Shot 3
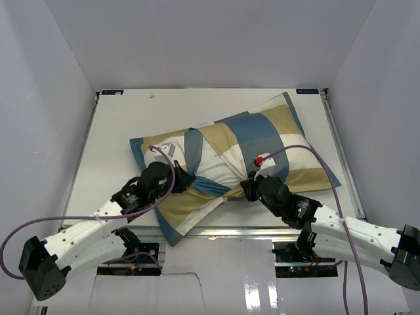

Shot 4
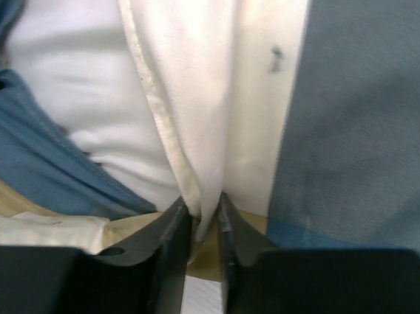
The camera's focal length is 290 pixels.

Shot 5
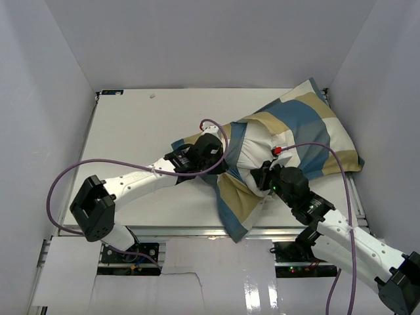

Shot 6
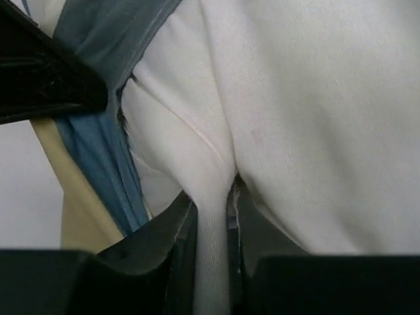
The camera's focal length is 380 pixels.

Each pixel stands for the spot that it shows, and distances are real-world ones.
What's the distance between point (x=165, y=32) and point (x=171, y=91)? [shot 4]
That's roughly 2.4 cm.
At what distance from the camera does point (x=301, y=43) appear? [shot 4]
Somewhere near 12.3 cm.
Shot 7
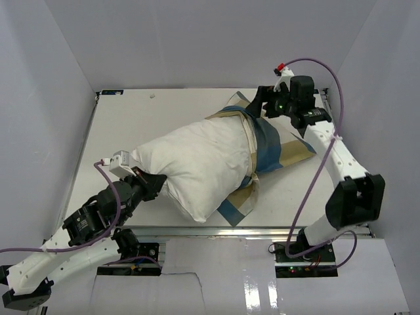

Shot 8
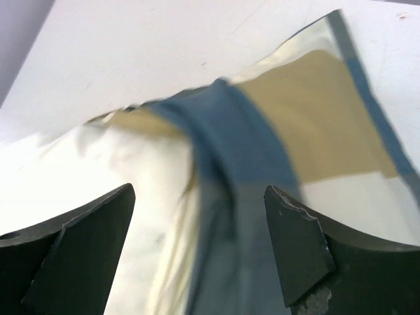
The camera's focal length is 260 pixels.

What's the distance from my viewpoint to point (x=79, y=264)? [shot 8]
It's roughly 8.7 cm from the lens.
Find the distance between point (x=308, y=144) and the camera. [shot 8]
I'd estimate 33.4 cm.
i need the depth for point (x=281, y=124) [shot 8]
Point (x=281, y=124) sits about 33.9 cm away.
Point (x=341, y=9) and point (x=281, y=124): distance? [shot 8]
Close to 21.9 cm.
